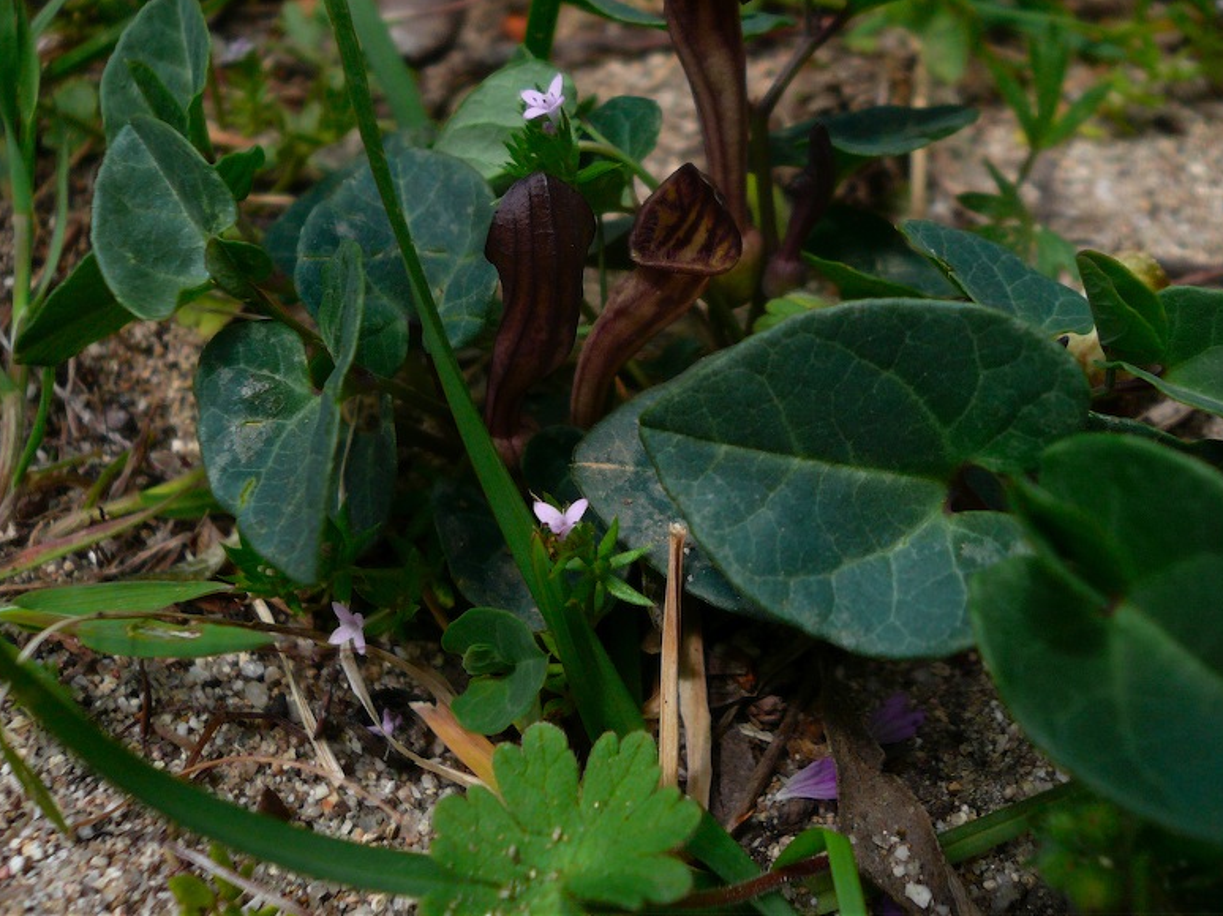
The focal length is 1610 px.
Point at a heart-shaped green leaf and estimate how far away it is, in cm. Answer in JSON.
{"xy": [860, 463], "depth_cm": 13.5}
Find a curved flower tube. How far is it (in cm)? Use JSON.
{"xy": [534, 294], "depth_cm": 15.1}
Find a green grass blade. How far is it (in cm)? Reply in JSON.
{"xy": [204, 804], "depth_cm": 12.7}
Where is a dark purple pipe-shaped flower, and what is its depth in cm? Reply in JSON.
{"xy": [713, 22], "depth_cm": 16.3}
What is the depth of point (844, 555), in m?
0.133
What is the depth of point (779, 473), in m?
0.134
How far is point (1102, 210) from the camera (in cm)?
21.4
